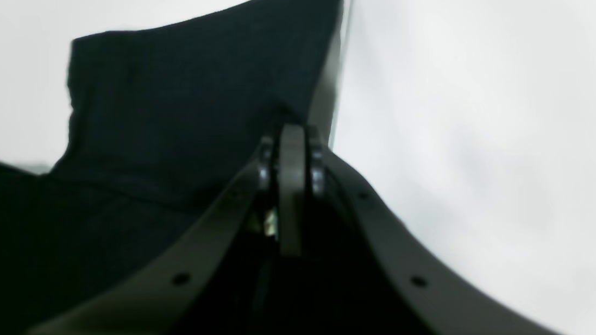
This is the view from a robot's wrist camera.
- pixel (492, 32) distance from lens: 150 millimeters.
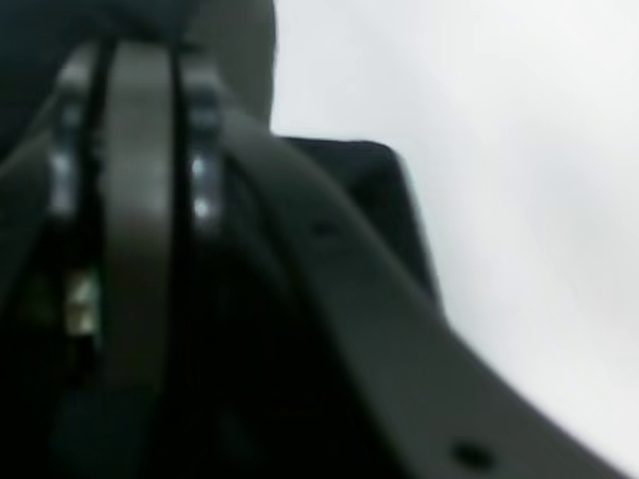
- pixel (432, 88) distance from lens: 190 millimeters.
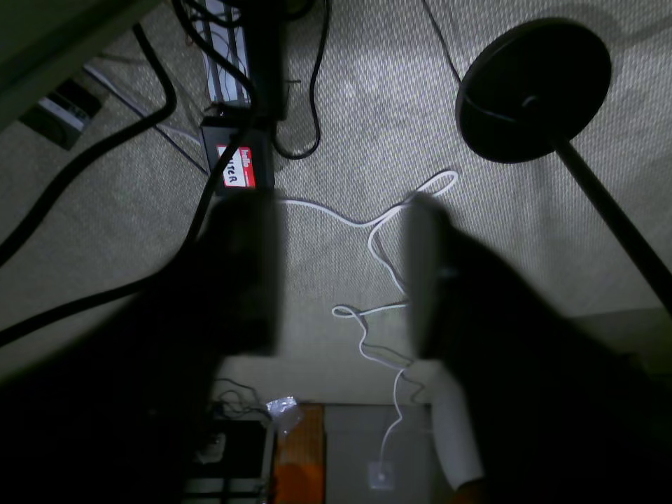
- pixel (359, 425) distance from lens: 1545 millimeters.
